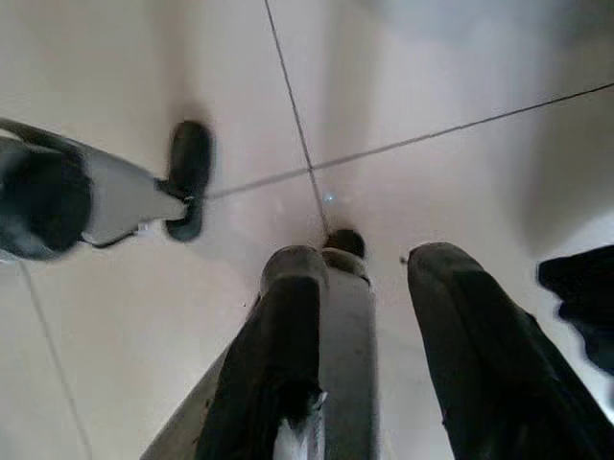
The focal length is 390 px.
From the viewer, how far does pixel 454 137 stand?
57.2cm

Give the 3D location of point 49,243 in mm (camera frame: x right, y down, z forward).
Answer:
(-201, 13, 307)

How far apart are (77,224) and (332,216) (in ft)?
1.24

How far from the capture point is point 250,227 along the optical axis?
649 millimetres

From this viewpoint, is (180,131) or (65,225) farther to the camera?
(180,131)

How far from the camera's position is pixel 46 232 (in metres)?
0.30

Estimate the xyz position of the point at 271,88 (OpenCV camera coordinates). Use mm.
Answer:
(-51, -210, 592)

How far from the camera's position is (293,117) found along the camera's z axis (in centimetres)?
59.5

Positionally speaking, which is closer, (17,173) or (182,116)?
(17,173)

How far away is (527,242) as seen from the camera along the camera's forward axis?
1.956 ft

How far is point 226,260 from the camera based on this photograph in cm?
66.9

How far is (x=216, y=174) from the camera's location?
2.097ft

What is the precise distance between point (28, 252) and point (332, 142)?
41.9 cm

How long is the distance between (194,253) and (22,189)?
397 millimetres

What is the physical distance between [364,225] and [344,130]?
15.0 cm

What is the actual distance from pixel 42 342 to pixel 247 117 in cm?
61.0

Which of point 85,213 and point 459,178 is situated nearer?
point 85,213

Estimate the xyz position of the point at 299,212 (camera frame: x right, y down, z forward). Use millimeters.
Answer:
(-9, -24, 630)

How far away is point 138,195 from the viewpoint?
0.46 m

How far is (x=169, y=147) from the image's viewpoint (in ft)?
2.10

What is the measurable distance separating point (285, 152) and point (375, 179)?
14.6 centimetres
